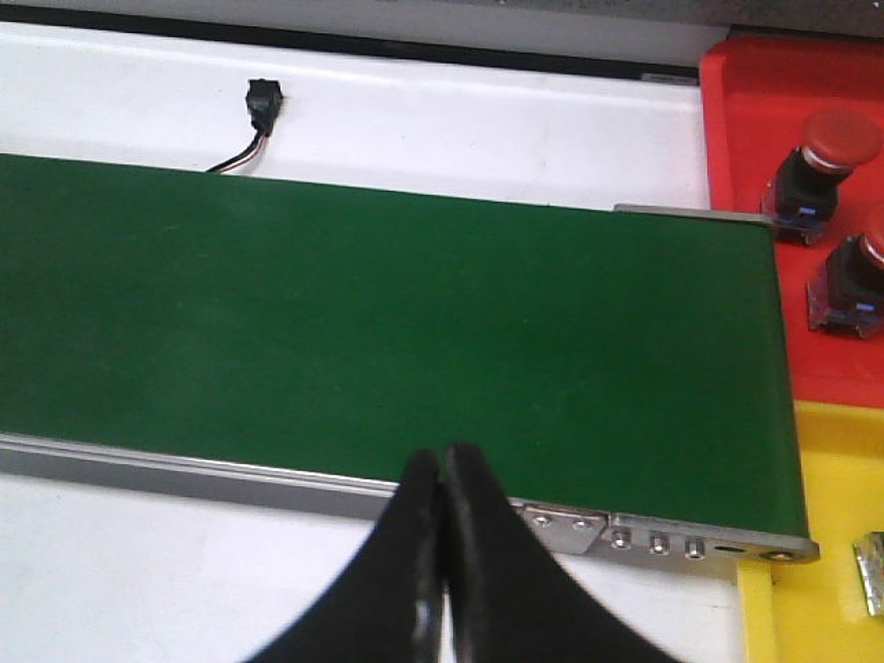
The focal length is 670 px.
### Would taping a card over the left half of the image leave the yellow tray at (814, 608) mostly uncovered?
(A) no (B) yes
(B)

### A crop window starts centred on the image; to move it farther from the yellow tray at (814, 608), should it slide left or right?
(A) right (B) left
(B)

